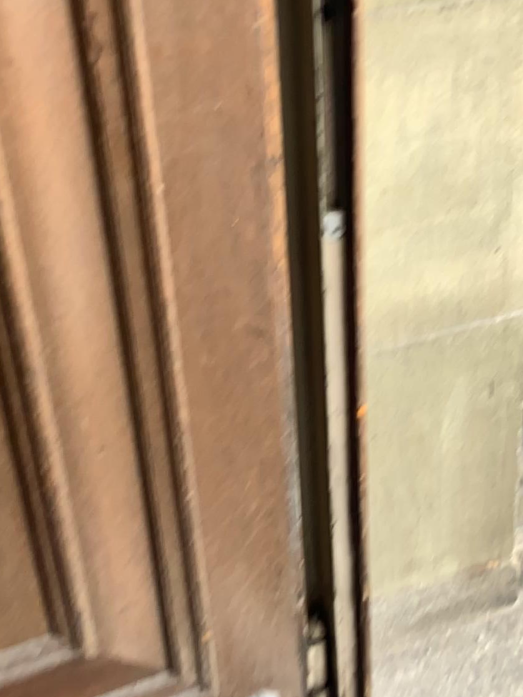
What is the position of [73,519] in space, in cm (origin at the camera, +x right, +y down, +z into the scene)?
(-23, 21, 119)

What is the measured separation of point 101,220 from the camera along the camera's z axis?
42.1 inches

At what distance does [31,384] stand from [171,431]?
0.65 ft

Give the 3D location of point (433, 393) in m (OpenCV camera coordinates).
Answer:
(0.28, 0.07, 1.65)

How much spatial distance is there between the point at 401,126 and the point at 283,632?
0.75 metres

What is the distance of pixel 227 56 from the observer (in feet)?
3.47

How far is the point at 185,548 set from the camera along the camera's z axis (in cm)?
130

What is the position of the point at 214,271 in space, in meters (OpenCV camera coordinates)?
(-0.06, -0.09, 1.16)

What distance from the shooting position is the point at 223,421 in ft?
4.10

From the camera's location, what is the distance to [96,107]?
102 cm

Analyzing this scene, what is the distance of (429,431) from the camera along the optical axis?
168 centimetres

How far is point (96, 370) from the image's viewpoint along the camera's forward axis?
114 centimetres

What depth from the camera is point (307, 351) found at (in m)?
1.33

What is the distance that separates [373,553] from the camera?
5.72ft
